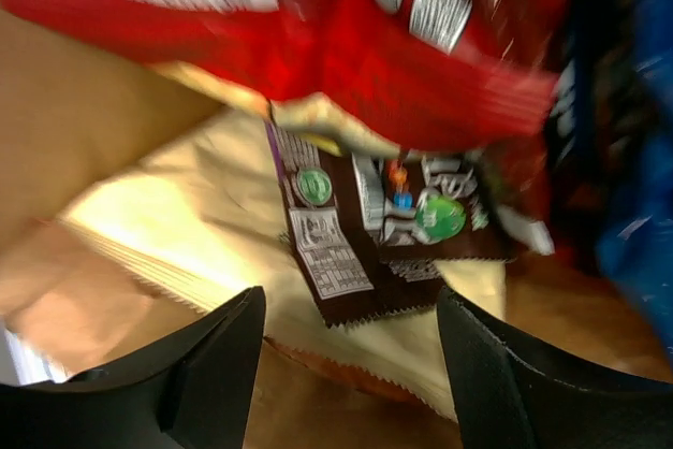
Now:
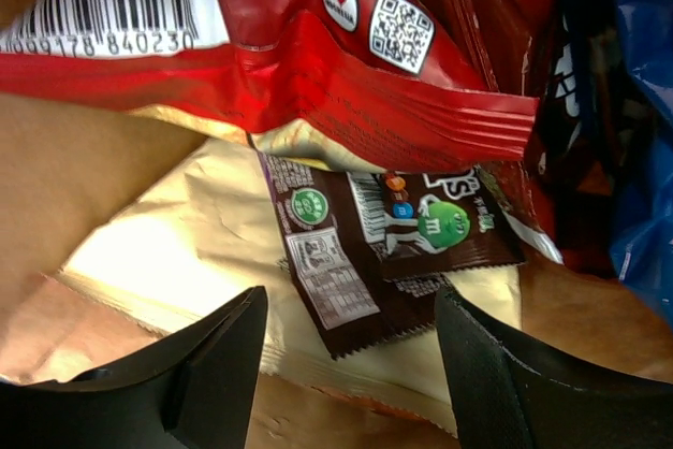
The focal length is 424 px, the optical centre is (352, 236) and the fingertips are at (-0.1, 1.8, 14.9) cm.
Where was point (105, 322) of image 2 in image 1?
[100, 274]
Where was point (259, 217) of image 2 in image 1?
[263, 193]
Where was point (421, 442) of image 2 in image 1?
[403, 417]
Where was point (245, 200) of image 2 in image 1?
[250, 175]
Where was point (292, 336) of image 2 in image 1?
[287, 304]
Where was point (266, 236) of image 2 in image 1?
[269, 211]
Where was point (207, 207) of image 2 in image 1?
[214, 177]
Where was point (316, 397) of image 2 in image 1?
[299, 372]
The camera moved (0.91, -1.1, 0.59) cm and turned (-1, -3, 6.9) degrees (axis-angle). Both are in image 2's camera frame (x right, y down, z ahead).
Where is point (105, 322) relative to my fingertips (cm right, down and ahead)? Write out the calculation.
Same point in image 1: (100, 274)
Lens distortion: small
With the camera's turn undone = (100, 274) rotated by (1, 3, -6.9) degrees = (135, 293)
Parallax in x = 135 - 105 = 30 px
Pixels from centre = 135 - 352 = -217 px
Depth = (focal length * move right - pixels from centre * move ahead) / parallax = (424 * 0.91 - (-217) * 0.59) / 30 = (385.84 - (-128.03)) / 30 = 513.87 / 30 = 17.1 cm
Right of the camera = (x - centre x) * depth / focal length = (105 - 352) * 17.1 / 424 = -10.0 cm
Down from the camera = (y - centre y) * depth / focal length = (322 - 236) * 17.1 / 424 = 3.5 cm
From the fingertips = (right, down, depth) - fingertips = (-10.0, 3.5, 17.1) - (-0.1, 1.8, 14.9) = (-9.9, 1.7, 2.2) cm
Between the fingers? no
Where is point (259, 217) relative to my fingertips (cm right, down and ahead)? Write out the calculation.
Same point in image 1: (263, 193)
Lens distortion: small
With the camera's turn undone = (263, 193) rotated by (1, 3, -6.9) degrees = (281, 196)
Parallax in x = 281 - 259 = 22 px
Pixels from centre = 281 - 352 = -71 px
Depth = (focal length * move right - pixels from centre * move ahead) / parallax = (424 * 0.91 - (-71) * 0.59) / 22 = (385.84 - (-41.89)) / 22 = 427.73 / 22 = 19.4 cm
Right of the camera = (x - centre x) * depth / focal length = (259 - 352) * 19.4 / 424 = -4.3 cm
Down from the camera = (y - centre y) * depth / focal length = (217 - 236) * 19.4 / 424 = -0.9 cm
From the fingertips = (right, down, depth) - fingertips = (-4.3, -0.9, 19.4) - (-0.1, 1.8, 14.9) = (-4.2, -2.7, 4.5) cm
Between the fingers? no
